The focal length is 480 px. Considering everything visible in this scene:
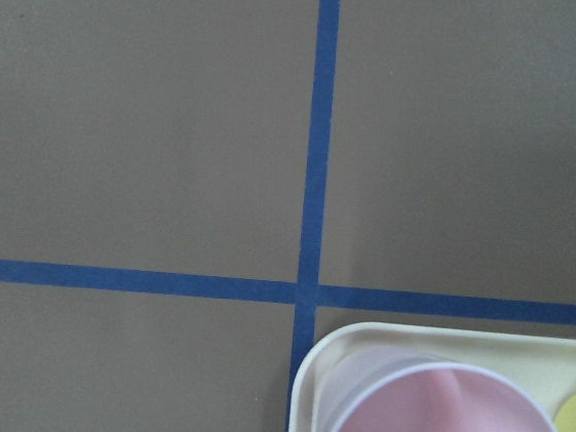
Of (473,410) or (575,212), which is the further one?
(575,212)

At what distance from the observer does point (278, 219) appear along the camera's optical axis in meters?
0.226

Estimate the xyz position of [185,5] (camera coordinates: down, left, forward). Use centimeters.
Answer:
(-10.1, 4.9, 23.2)

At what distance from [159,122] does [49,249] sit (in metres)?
0.077

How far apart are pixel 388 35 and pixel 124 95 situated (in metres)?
0.131

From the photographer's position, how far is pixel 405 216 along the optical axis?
22.8cm

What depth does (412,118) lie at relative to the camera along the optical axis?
23.2 cm

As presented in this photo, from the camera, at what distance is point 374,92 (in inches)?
9.15

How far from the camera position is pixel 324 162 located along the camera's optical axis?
229 mm

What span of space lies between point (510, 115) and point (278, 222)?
4.97 inches

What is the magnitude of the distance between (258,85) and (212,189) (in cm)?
5.5

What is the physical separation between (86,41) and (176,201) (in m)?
0.087

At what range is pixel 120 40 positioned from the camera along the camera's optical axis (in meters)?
0.229

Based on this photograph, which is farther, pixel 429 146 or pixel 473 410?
pixel 429 146

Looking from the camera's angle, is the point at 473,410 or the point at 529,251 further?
the point at 529,251

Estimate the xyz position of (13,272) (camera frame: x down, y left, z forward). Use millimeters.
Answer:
(26, 125, 218)

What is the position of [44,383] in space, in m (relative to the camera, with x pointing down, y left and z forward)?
(0.076, 0.110, 0.215)

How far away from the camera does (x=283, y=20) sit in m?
0.233

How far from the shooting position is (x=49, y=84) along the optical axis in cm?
22.6

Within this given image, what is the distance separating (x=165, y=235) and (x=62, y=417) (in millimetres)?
93

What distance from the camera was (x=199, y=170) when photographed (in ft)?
0.741
